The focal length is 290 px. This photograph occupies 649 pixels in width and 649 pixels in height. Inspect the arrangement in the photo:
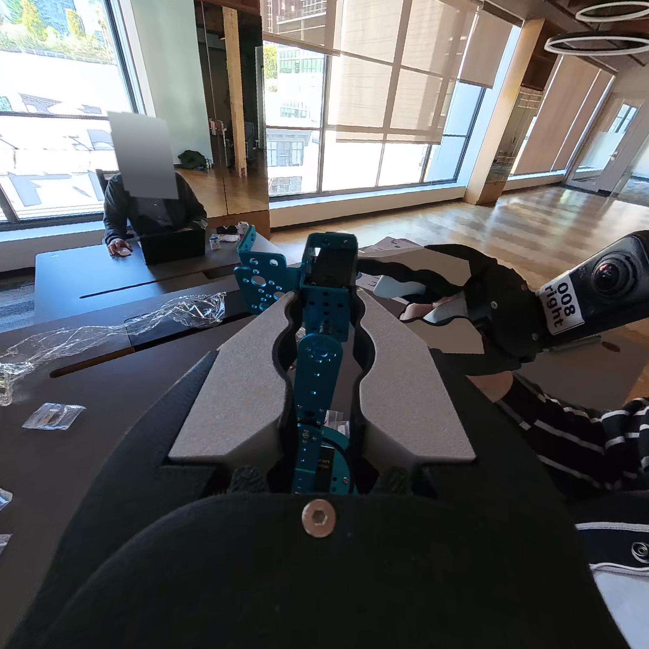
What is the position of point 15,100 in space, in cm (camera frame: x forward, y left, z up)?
(222.2, 239.9, 173.7)

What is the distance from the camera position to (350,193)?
4634 mm

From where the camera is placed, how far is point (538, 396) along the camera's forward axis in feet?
1.104

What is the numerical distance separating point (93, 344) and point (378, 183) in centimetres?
514.3

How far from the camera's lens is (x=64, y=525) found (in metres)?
0.322

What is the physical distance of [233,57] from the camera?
232.8 cm

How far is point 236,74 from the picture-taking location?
2.397 meters

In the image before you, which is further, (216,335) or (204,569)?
(216,335)

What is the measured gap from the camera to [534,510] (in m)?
0.055

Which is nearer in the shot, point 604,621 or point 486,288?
point 604,621

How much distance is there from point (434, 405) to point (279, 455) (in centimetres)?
4.3

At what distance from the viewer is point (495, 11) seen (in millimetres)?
4057

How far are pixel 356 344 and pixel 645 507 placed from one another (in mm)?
339

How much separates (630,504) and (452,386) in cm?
33.3

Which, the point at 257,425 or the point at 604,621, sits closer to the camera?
the point at 604,621

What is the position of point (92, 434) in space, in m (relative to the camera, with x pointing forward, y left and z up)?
(0.404, 0.320, -0.151)

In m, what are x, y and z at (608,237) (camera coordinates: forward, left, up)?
(4.346, -4.372, 1.342)

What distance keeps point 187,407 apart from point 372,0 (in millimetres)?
4984

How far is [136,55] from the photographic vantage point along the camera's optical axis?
2122mm

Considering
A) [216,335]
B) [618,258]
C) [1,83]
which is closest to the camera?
[618,258]

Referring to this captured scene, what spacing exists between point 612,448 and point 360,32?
475.9cm

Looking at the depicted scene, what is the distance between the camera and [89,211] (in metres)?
2.817

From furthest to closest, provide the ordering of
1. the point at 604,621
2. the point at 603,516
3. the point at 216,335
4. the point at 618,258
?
the point at 216,335, the point at 603,516, the point at 618,258, the point at 604,621
